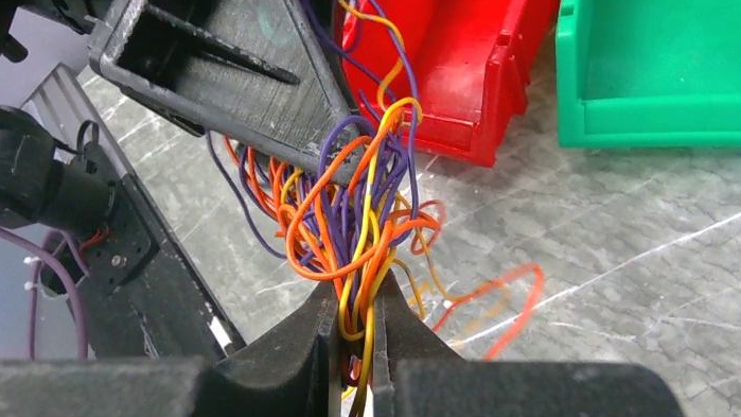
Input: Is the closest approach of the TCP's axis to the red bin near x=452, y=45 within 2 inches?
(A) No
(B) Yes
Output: (A)
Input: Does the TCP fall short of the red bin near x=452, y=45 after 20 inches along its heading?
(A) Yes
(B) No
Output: (B)
